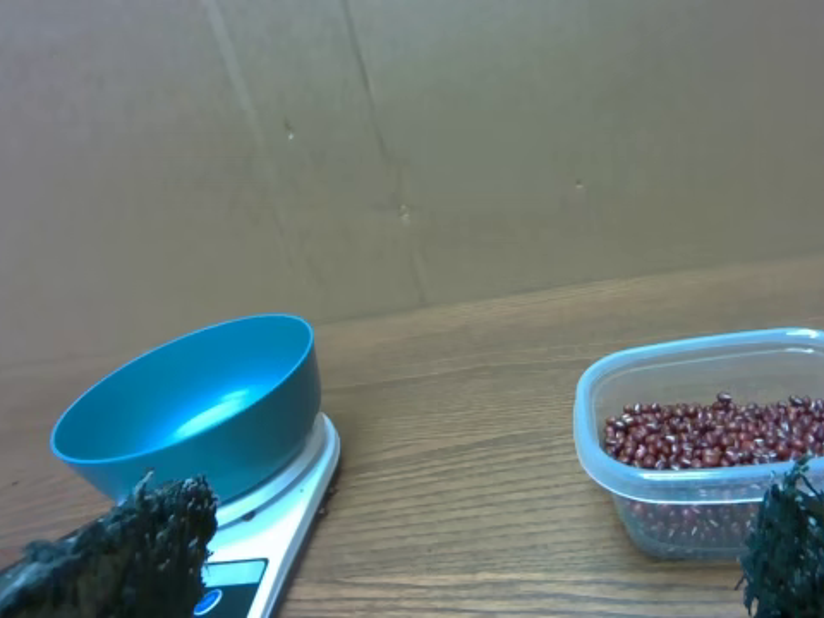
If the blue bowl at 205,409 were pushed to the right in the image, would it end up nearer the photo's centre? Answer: yes
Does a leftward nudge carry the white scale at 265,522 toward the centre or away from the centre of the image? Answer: away from the centre
